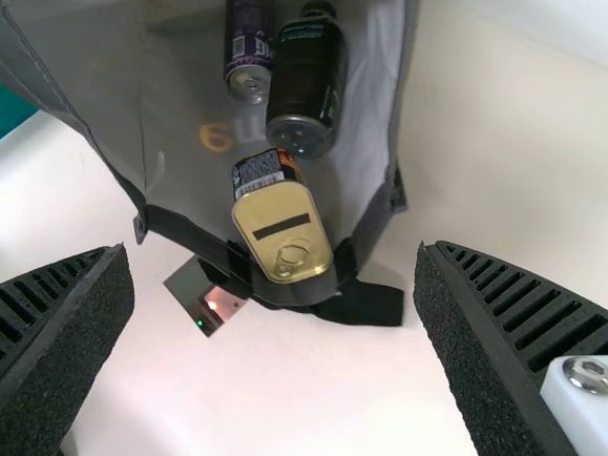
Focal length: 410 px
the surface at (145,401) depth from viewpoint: 0.328 meters
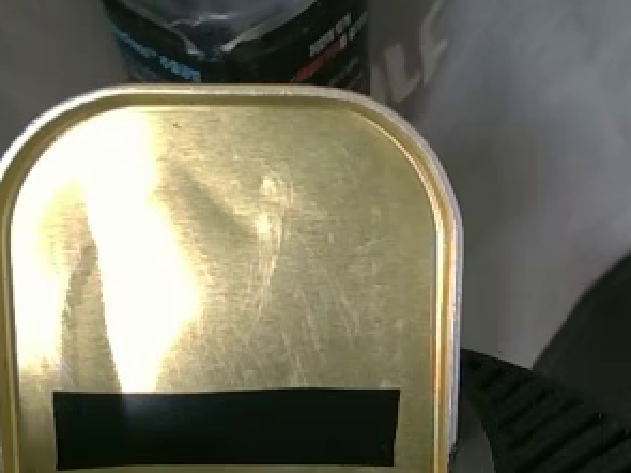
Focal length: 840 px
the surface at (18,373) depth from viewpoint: 0.096 meters
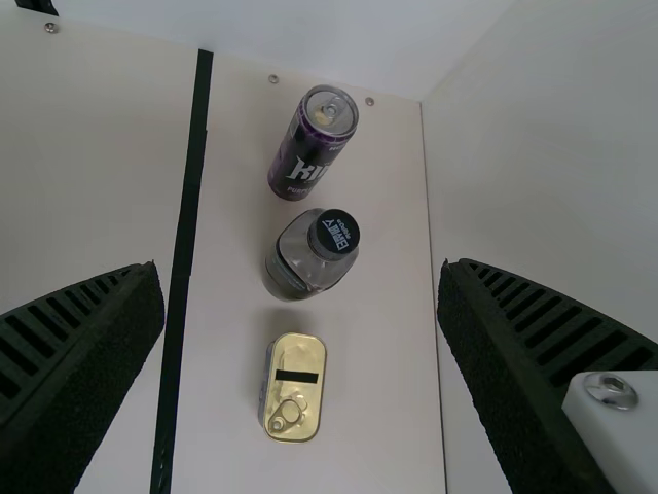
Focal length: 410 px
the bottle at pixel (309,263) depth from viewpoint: 0.338 meters
